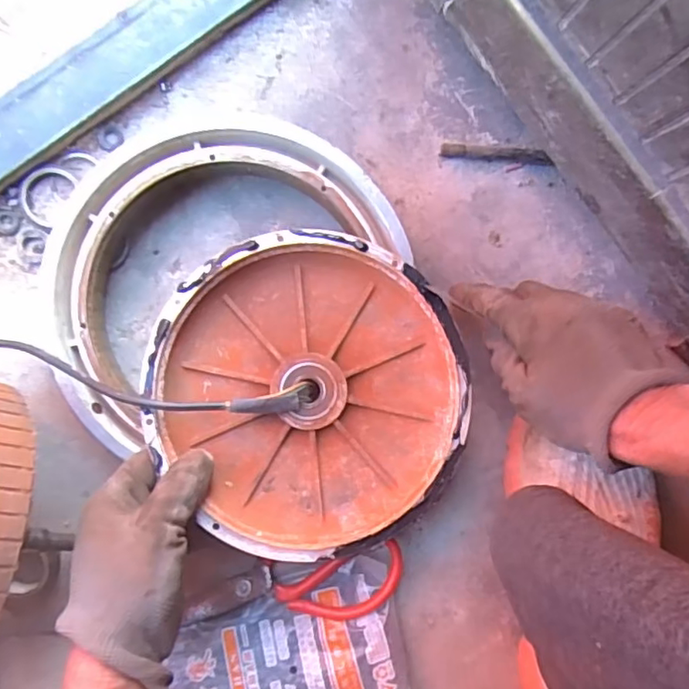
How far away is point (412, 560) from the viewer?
0.473 metres

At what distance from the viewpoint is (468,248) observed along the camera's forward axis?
46.8cm

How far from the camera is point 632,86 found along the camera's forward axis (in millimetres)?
335

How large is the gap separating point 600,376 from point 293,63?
317 mm

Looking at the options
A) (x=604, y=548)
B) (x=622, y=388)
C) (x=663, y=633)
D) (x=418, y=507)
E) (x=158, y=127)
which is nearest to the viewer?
(x=663, y=633)

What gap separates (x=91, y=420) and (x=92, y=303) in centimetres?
8.3

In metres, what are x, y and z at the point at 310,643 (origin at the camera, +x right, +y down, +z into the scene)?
(-0.026, 0.230, 0.450)

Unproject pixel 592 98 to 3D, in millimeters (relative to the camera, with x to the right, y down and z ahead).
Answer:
(154, -153, 361)

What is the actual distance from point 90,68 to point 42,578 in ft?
1.246

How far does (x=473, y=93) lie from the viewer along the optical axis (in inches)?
18.10

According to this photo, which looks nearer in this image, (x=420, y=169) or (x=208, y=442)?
(x=208, y=442)

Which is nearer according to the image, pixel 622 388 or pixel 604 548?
pixel 604 548

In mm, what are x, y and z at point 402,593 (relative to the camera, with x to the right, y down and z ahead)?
(47, 201, 470)

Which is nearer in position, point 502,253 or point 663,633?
point 663,633

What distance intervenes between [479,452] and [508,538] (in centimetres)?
11.7

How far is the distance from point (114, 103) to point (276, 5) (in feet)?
0.467

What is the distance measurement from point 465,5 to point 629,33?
12.4 cm

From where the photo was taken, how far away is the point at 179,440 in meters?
0.399

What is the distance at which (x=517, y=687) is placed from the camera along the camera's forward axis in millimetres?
479

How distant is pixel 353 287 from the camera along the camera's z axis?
1.369ft

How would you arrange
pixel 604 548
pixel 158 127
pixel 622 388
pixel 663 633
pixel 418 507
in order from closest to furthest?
pixel 663 633
pixel 604 548
pixel 622 388
pixel 418 507
pixel 158 127

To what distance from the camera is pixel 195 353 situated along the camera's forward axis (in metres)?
0.408

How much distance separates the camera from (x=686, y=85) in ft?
0.999
